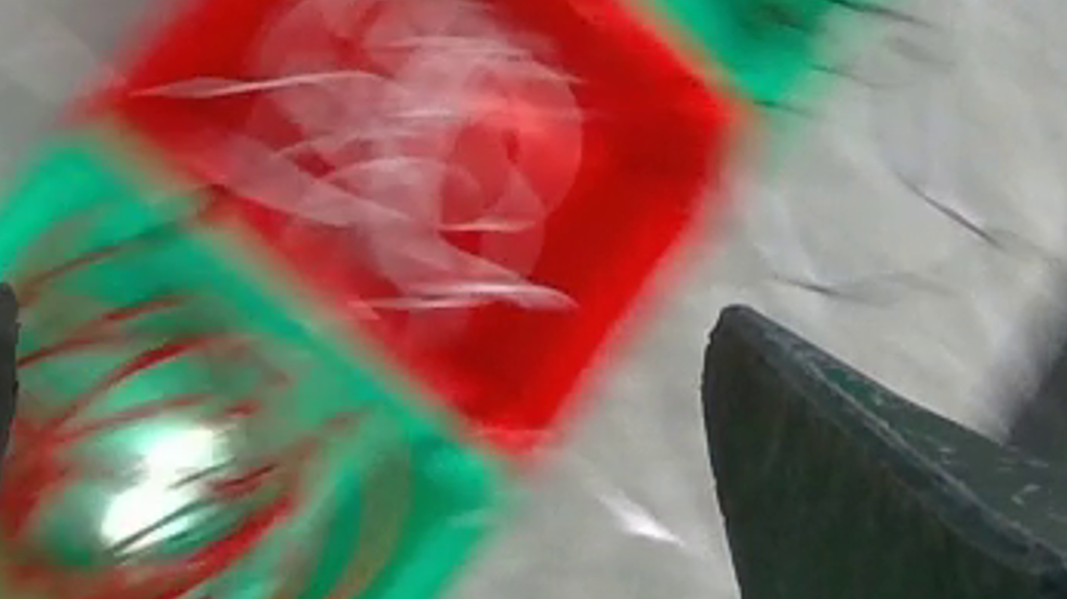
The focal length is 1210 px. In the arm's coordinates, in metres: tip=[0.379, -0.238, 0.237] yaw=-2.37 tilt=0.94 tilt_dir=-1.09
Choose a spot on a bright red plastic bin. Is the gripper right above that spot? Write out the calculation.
Bright red plastic bin: at (404, 87)
Where the gripper would land: (151, 253)
Error right in the picture ≈ 0.085 m
Error up in the picture ≈ 0.047 m
Picture right, in the arm's axes = (cos(yaw), sin(yaw)) = (cos(-2.37), sin(-2.37)) = (-0.717, -0.697)
Picture up, in the arm's axes = (-sin(yaw), cos(yaw)) = (0.697, -0.717)
Move = error right × picture right + error up × picture up = 0.085 × (-0.717, -0.697) + 0.047 × (0.697, -0.717) = (-0.028, -0.093) m
New position = tip + move = (0.379, -0.238) + (-0.028, -0.093) = (0.351, -0.331) m
Length of the move = √((-0.028)² + (-0.093)²) = 0.097 m
Lined up (within 0.02 m)? 0.097 ≥ 0.02, so no
